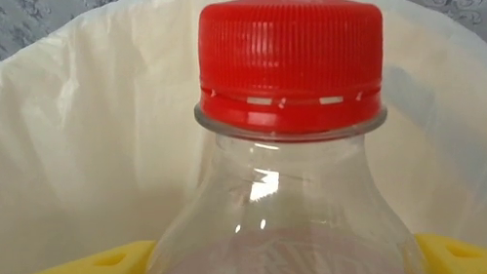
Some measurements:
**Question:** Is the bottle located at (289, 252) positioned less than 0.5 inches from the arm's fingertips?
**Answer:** No

